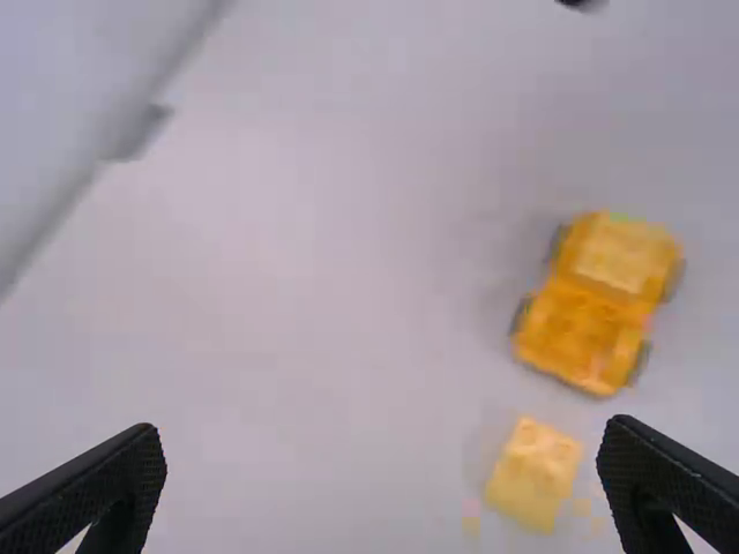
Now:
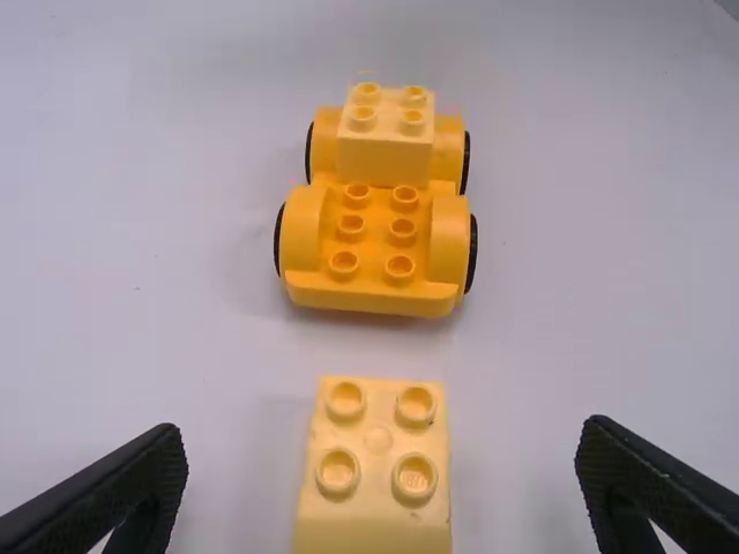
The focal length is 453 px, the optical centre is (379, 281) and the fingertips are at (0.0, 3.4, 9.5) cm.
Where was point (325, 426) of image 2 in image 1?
[514, 443]
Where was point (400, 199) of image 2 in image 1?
[604, 314]
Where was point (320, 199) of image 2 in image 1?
[550, 307]
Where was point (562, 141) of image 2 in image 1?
out of view
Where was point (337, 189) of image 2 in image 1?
[564, 298]
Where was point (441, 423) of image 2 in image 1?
[572, 463]
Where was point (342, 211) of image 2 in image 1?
[562, 315]
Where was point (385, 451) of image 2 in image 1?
[539, 466]
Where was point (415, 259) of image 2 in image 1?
[595, 362]
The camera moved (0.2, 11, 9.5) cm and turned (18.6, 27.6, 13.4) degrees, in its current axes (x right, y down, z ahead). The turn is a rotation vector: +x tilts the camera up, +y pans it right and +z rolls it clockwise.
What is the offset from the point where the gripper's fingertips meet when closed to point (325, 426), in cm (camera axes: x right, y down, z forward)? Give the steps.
Match in image 1: (514, 443)
Lens distortion: small
Corrected for the turn = (514, 443) rotated by (-18.6, -27.6, -13.4) degrees = (353, 609)
Disparity in y = 609 − 426 = 183 px
Pixels from centre = 609 − 281 = 328 px
Depth = (focal length × move down − pixels from centre × move ahead) ÷ disparity = (453 × 11 − 328 × 9.5) ÷ 183 = (4983 − 3116) ÷ 183 = 1867 ÷ 183 = 10.2 cm
Right of the camera = (x − centre x) × depth ÷ focal length = (325 − 379) × 10.2 ÷ 453 = -1.2 cm
Down from the camera = (y − centre y) × depth ÷ focal length = (426 − 281) × 10.2 ÷ 453 = 3.3 cm
Offset = (right, down, depth) − fingertips = (-1.2, 3.3, 10.2) − (0.0, 3.4, 9.5) = (-1.2, -0.1, 0.7) cm
Would the fingertips close on that exact spot? maybe
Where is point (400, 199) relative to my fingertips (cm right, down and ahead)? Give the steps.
Match in image 1: (604, 314)
Lens distortion: small
Corrected for the turn = (604, 314) rotated by (-18.6, -27.6, -13.4) degrees = (394, 432)
Disparity in y = 432 − 199 = 233 px
Pixels from centre = 432 − 281 = 151 px
Depth = (focal length × move down − pixels from centre × move ahead) ÷ disparity = (453 × 11 − 151 × 9.5) ÷ 233 = (4983 − 1434.5) ÷ 233 = 3548.5 ÷ 233 = 15.2 cm
Right of the camera = (x − centre x) × depth ÷ focal length = (400 − 379) × 15.2 ÷ 453 = 0.7 cm
Down from the camera = (y − centre y) × depth ÷ focal length = (199 − 281) × 15.2 ÷ 453 = -2.8 cm
Offset = (right, down, depth) − fingertips = (0.7, -2.8, 15.2) − (0.0, 3.4, 9.5) = (0.7, -6.2, 5.7) cm
Would the fingertips close on that exact spot? no
